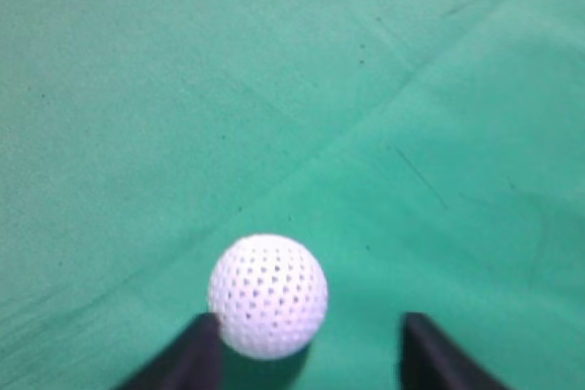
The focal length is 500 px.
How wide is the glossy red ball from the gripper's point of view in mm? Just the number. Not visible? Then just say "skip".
skip

Give the pixel coordinates of a ball. Not visible? Then just say "skip".
<268, 296>

